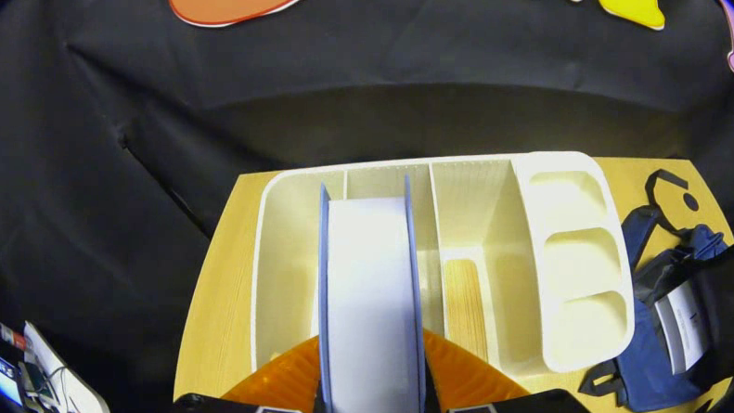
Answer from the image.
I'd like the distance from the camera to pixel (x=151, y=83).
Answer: 36.9 centimeters
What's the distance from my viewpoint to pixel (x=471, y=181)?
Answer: 25.6 centimeters
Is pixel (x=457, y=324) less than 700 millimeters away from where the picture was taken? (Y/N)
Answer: Y
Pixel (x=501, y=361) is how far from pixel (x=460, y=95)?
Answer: 39.6 centimeters
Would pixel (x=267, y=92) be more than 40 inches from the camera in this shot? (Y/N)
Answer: N
